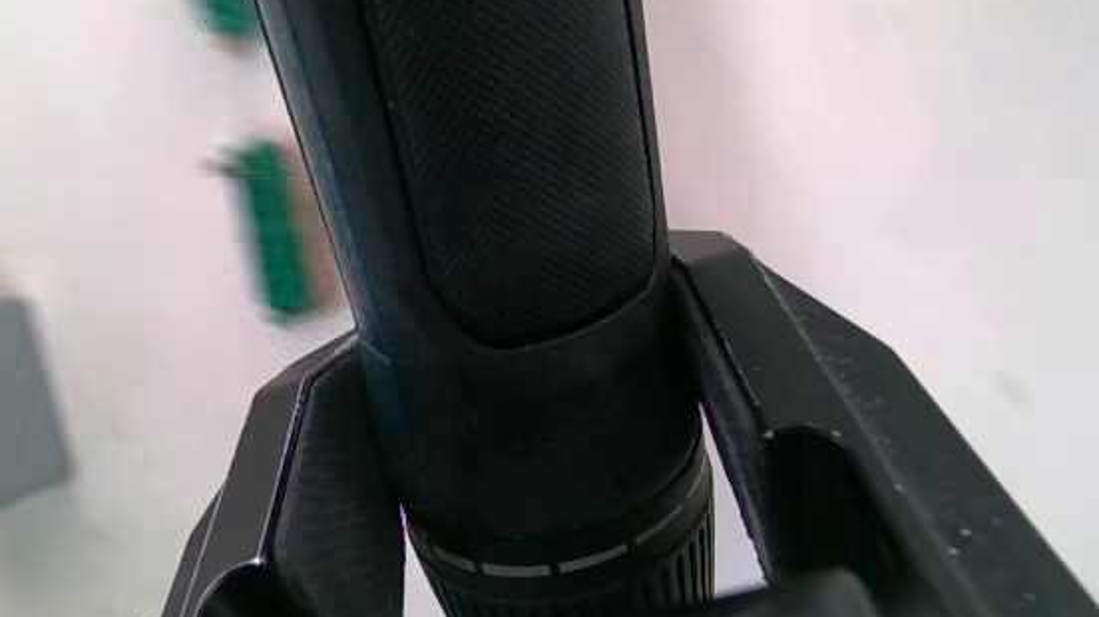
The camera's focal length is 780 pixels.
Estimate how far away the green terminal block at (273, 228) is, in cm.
19.9
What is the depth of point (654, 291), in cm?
7.4
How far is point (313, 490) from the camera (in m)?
0.07
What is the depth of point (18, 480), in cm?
25.2
